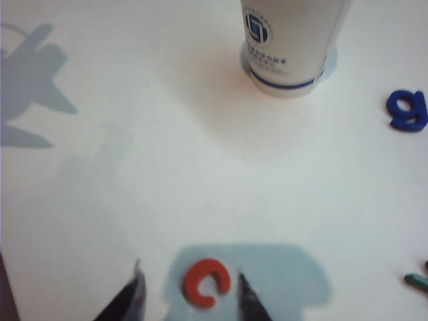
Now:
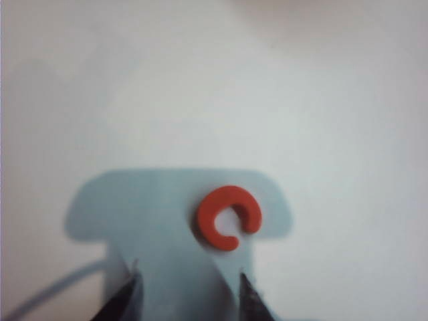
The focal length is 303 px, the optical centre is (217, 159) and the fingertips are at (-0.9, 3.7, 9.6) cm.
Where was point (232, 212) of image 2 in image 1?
[212, 278]
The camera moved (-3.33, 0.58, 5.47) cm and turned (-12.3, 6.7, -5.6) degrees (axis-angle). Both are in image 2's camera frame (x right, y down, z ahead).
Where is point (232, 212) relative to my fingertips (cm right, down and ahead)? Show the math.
Match in image 1: (212, 278)
Lens distortion: small
Corrected for the turn = (212, 278) rotated by (12.3, -6.7, 5.6) degrees = (170, 206)
Shift in x = 170 - 232 = -62 px
Pixels from centre = 170 - 217 = -47 px
Depth = (focal length * move right - pixels from centre * move ahead) / shift = (303 * (-3.33) - (-47) * 5.47) / (-62) = (-1008.99 - (-257.09)) / (-62) = -751.9 / (-62) = 12.1 cm
Right of the camera = (x - centre x) * depth / focal length = (232 - 217) * 12.1 / 303 = 0.6 cm
Down from the camera = (y - centre y) * depth / focal length = (212 - 159) * 12.1 / 303 = 2.1 cm
Offset = (right, down, depth) - fingertips = (0.6, 2.1, 12.1) - (-0.9, 3.7, 9.6) = (1.5, -1.6, 2.5) cm
Would the fingertips close on that exact spot? no
